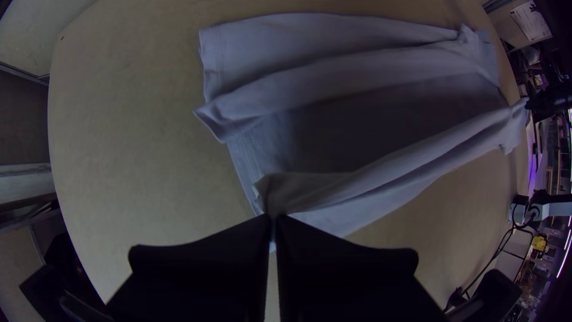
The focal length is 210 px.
1. please estimate depth for the shirt at (387,77)
Use mm. Return JSON.
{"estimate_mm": 182}
2. Is the point at (106,136) at a shallower depth than the point at (417,198)? Return JSON.
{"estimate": true}
3. From the camera, how far is the point at (100,137), in mm? Return JSON.
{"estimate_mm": 173}
